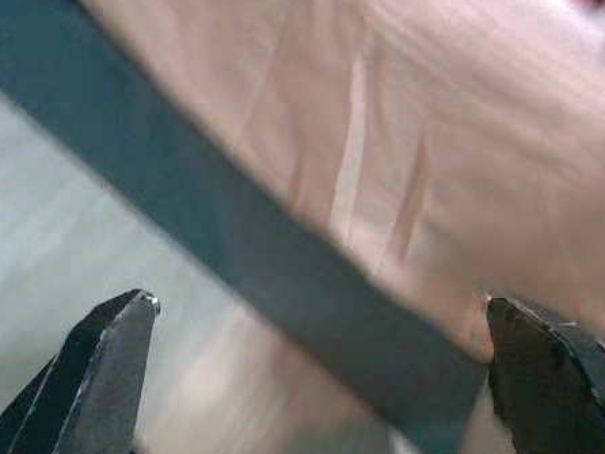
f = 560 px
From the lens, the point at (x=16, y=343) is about 0.522 m away.
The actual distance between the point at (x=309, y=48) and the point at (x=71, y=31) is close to 0.256 m.
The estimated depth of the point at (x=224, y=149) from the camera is 0.502 m.
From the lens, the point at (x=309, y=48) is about 0.402 m away.
